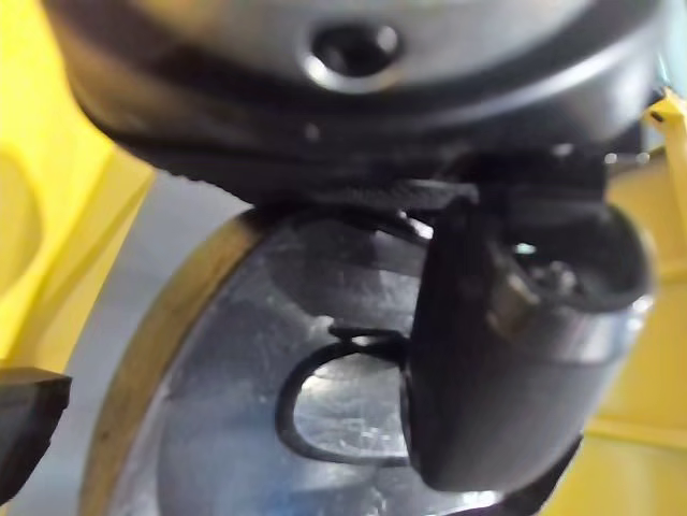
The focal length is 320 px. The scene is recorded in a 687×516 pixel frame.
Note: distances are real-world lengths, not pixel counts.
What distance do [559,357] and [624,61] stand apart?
0.039m

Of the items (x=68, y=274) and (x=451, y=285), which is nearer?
(x=451, y=285)

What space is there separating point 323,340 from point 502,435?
46mm

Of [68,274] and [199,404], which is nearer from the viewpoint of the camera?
[199,404]

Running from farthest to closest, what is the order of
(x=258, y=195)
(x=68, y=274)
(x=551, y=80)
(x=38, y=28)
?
(x=68, y=274) > (x=38, y=28) > (x=258, y=195) > (x=551, y=80)

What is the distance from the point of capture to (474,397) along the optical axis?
56mm

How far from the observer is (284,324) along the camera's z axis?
81 millimetres

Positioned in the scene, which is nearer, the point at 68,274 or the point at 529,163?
the point at 529,163

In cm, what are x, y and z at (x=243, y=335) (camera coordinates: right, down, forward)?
(-2.7, 1.4, 7.7)

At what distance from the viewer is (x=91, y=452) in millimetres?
73

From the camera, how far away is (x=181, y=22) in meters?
0.040

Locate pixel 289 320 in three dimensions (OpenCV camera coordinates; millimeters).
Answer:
(-17, 11, 81)

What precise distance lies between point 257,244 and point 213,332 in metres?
0.022

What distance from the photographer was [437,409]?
64 mm

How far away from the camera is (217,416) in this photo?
78mm

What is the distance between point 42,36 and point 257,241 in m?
0.293

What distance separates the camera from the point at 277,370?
0.083 m

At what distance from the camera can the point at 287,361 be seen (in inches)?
3.28

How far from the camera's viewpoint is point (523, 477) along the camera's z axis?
6.3 centimetres

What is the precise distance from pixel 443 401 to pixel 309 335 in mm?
38

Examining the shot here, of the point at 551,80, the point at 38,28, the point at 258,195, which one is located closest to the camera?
the point at 551,80

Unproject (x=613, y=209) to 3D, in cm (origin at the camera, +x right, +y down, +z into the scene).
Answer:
(3.9, -1.0, 5.0)
